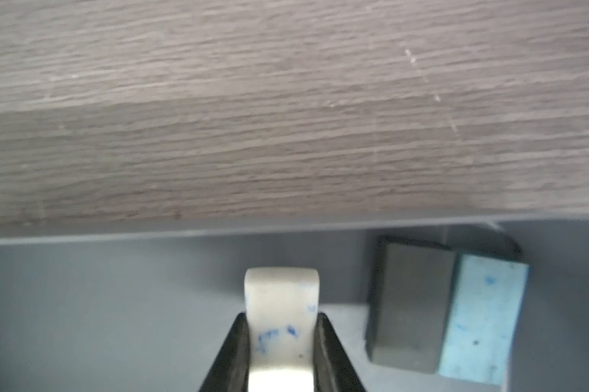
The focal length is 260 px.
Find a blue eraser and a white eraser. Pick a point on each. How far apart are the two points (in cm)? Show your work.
Blue eraser: at (490, 280), depth ≈ 9.2 cm
White eraser: at (281, 290), depth ≈ 8.2 cm
Gap across the image ≈ 7.5 cm
Depth gap = 9.2 - 8.2 = 1.0 cm
Straight-line distance = √(gap across the image² + depth gap²) = √(7.5² + 1.0²) = 7.6 cm
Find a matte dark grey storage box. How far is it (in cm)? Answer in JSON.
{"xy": [86, 314], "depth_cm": 11.8}
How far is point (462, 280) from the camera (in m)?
0.09
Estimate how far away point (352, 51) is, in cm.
9.9
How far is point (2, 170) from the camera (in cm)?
11.4
